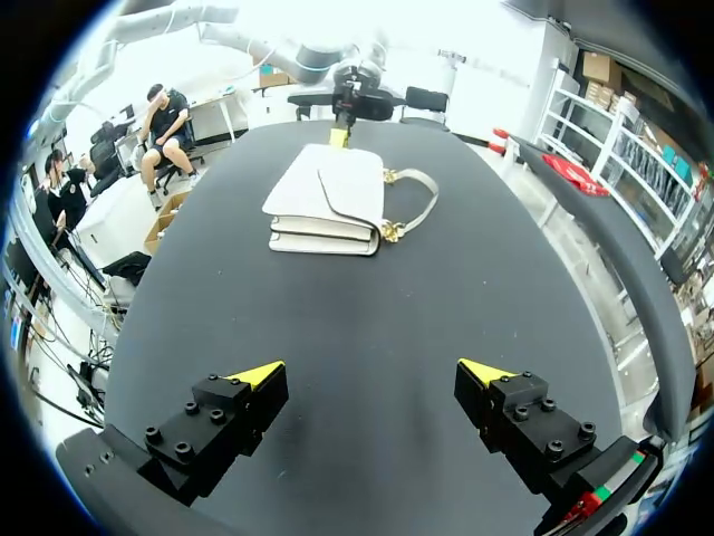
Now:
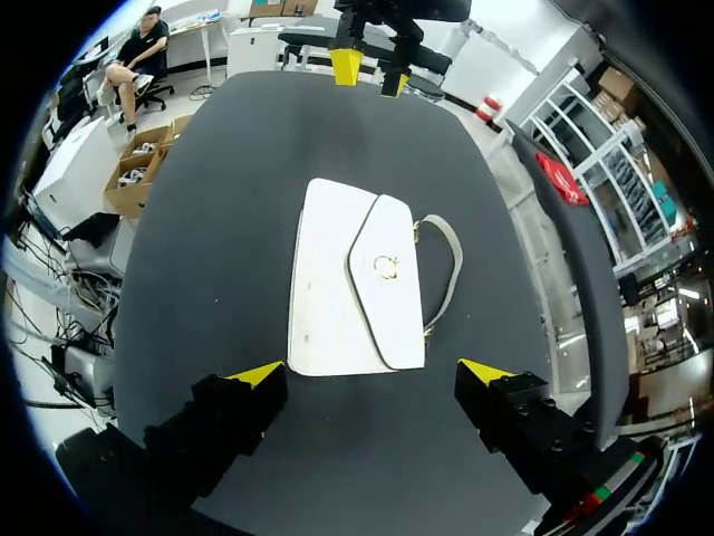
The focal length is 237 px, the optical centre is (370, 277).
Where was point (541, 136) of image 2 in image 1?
[554, 151]
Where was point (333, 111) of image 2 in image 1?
hidden
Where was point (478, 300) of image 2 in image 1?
[493, 271]
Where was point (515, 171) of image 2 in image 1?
[537, 191]
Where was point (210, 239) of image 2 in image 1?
[221, 233]
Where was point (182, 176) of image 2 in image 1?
[205, 197]
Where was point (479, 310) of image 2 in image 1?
[496, 280]
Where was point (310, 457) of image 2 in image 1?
[279, 438]
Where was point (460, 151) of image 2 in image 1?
[458, 158]
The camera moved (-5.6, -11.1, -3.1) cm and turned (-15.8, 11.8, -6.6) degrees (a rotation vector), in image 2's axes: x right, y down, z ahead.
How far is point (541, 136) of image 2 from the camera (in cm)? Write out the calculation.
In image 1: (554, 151)
Lens distortion: too large to triangulate
Depth: about 243.2 cm
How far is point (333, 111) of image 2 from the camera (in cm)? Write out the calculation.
In image 1: hidden, so can't triangulate
Depth: about 39.8 cm
